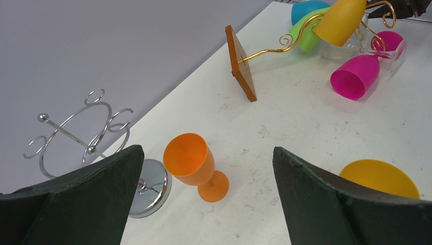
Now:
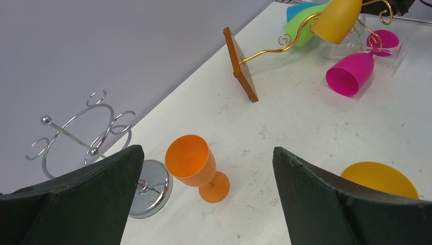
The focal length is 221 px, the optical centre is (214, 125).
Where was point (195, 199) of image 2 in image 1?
[194, 199]
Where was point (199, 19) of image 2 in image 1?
[198, 18]
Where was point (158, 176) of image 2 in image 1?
[157, 176]
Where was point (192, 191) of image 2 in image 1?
[191, 190]
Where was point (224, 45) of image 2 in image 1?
[225, 44]
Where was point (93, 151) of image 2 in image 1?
[90, 149]
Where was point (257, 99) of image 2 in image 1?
[255, 99]
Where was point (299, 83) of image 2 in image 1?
[299, 83]
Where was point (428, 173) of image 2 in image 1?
[429, 172]
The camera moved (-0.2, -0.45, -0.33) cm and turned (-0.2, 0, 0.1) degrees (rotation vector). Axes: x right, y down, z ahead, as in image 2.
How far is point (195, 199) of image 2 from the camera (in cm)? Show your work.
Same point in image 1: (194, 199)
Lens distortion: small
Corrected for the turn = (194, 199) rotated by (0.2, 0, -0.1) degrees = (194, 198)
Disparity in x = 194 − 195 = -1 px, too small to triangulate
Estimated depth ≈ 50.9 cm
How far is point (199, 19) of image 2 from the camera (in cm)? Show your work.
Same point in image 1: (198, 18)
Lens distortion: small
Corrected for the turn = (198, 18) rotated by (0.2, 0, -0.1) degrees = (198, 17)
Disparity in y = 17 − 19 = -2 px, too small to triangulate
Estimated depth ≈ 69.7 cm
